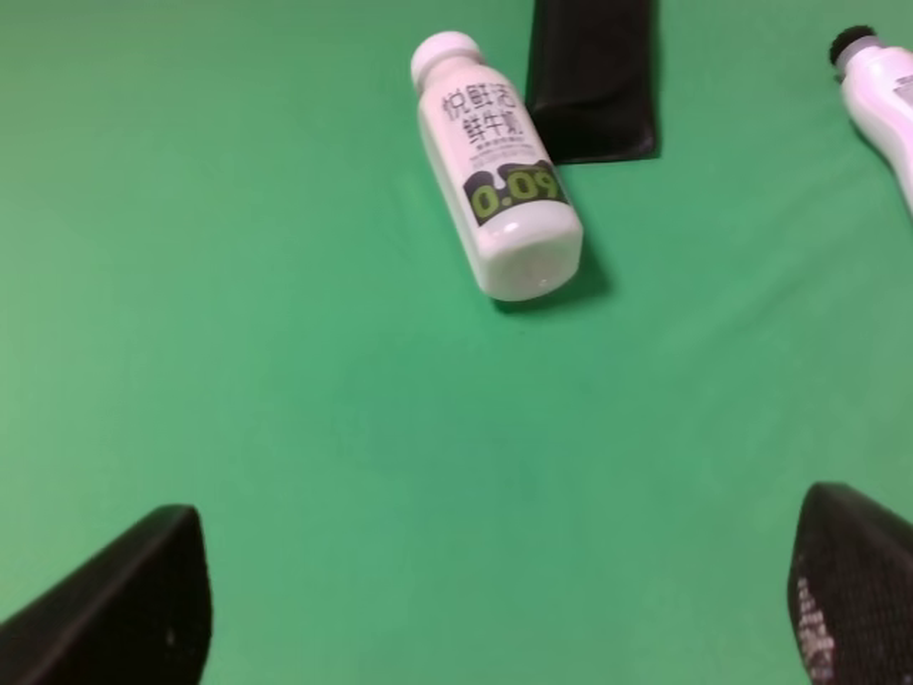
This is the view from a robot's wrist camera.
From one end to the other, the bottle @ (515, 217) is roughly 12.7 centimetres.
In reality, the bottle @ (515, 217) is 4.6 centimetres wide.
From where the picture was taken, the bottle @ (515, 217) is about 34.0 centimetres away.
